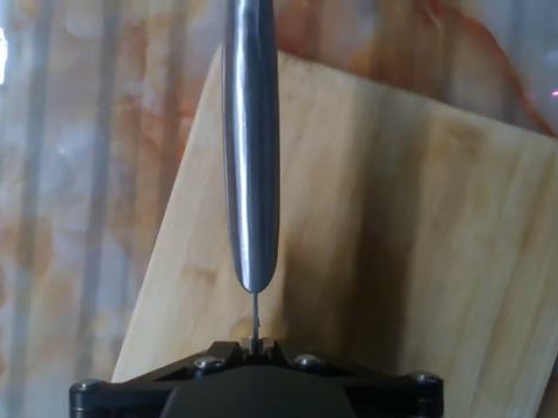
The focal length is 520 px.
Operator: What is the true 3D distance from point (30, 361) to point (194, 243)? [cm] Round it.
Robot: 13 cm.
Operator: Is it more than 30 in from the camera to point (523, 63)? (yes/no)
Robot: No.
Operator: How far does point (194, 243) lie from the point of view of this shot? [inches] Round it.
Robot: 12 in.
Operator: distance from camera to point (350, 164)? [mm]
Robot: 297 mm.
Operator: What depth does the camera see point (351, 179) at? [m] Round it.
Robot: 0.30 m.
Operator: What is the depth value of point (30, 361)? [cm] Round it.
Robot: 31 cm.
